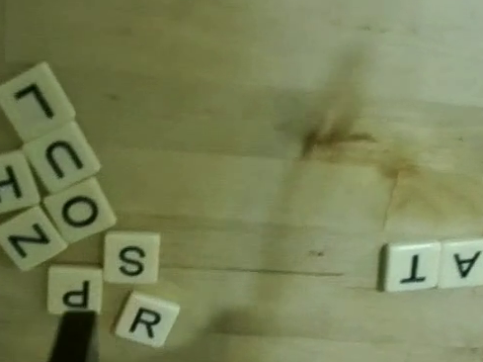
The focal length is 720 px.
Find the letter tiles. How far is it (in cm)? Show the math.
Position in the image: (80, 210)
Endpoints: (52, 225), (106, 198)
Size in the image = √((106 − 52)² + (225 − 198)²) = 60 px
Actual size ≈ 2.0 cm
Depth = focal length × actual size ÷ size in the image = 720 × 2.0 ÷ 60 = 24.0 cm
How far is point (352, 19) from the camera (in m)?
0.216
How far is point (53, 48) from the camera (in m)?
0.215
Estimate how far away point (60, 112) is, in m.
0.220
